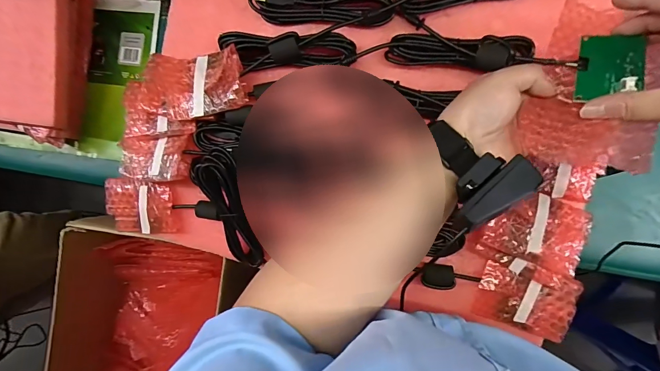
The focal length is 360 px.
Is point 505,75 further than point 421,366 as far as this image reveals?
Yes

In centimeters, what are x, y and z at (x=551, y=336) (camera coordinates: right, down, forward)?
(23.8, 16.2, 38.4)

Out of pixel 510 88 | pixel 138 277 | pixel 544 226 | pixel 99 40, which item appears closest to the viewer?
pixel 510 88

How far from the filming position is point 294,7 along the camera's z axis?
0.385 metres

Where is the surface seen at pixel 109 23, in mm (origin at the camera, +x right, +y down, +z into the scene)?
(-393, -290, 636)

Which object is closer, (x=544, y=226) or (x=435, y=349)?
(x=435, y=349)

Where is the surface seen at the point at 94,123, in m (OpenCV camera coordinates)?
(-0.422, -0.112, 0.640)

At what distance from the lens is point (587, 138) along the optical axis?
0.284m

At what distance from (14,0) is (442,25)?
621mm

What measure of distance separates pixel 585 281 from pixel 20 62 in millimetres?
1397

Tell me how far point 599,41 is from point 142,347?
88.4 cm

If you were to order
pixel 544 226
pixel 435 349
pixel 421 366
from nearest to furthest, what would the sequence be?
pixel 421 366
pixel 435 349
pixel 544 226

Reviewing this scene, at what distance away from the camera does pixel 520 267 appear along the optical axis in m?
0.374

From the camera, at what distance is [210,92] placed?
0.386 meters

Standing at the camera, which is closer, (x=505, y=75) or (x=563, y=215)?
(x=505, y=75)

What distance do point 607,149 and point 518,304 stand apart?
191 mm

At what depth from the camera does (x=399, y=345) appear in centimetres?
21.2

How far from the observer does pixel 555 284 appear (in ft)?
1.230

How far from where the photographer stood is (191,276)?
713mm

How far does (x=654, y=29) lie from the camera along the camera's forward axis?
0.281m

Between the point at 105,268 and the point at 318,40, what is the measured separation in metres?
0.601

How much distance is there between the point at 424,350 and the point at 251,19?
0.385 metres

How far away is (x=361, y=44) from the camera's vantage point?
39.3cm
